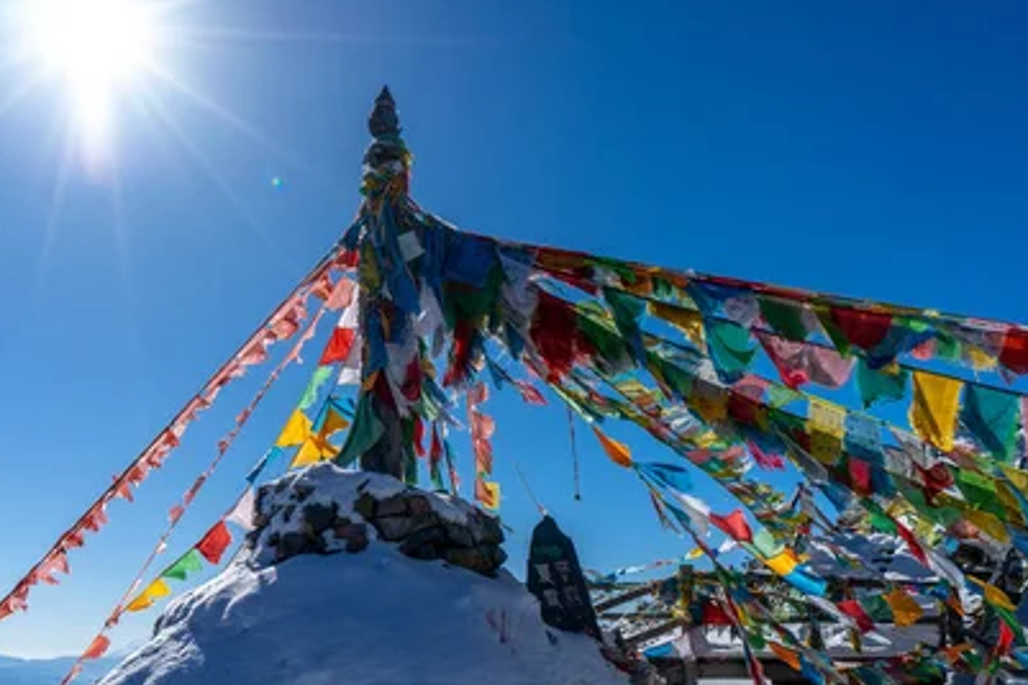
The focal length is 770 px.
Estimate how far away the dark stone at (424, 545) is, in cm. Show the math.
Edges: (399, 543), (444, 543)
Physical size ≈ 28.7 cm
Size in pixels = 444 − 399 = 45 px
Distance from the camera = focal length × physical size ÷ size in pixels = 770 × 28.7 ÷ 45 = 491.1 cm
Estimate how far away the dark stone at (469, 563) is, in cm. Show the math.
Edges: (447, 552), (497, 569)
Physical size ≈ 34.0 cm
Size in pixels = √((497 − 447)² + (569 − 552)²) = 53 px
Distance from the camera = focal length × physical size ÷ size in pixels = 770 × 34.0 ÷ 53 = 494.0 cm
